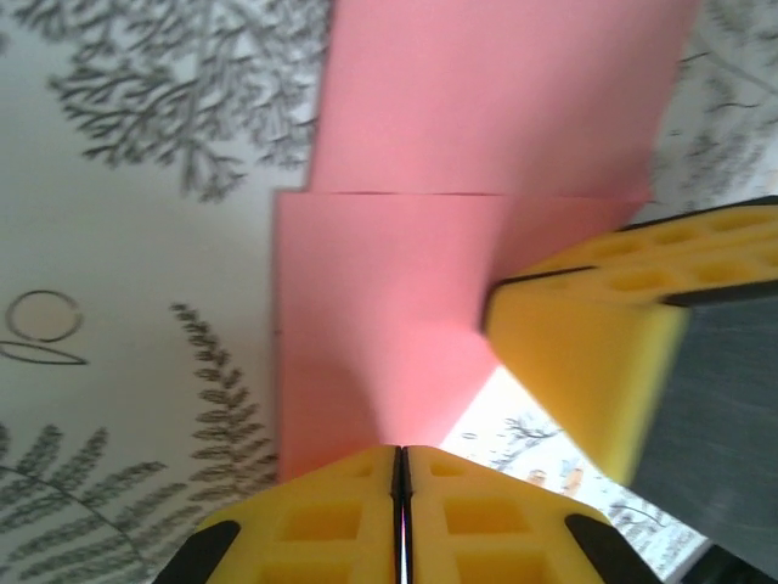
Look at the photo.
<question>How far does the TCP still need to travel forward to reach the level of the sheet at column 486, row 111 (centimetres)? Tell me briefly.</question>
<answer>Still 2.6 cm.</answer>
<question>Distance and direction, both horizontal and vertical, from the gripper's aim to the sheet at column 486, row 111 (centimetres)? Answer in a sentence.</question>
<answer>Slide 1.6 cm right and 6.4 cm up.</answer>
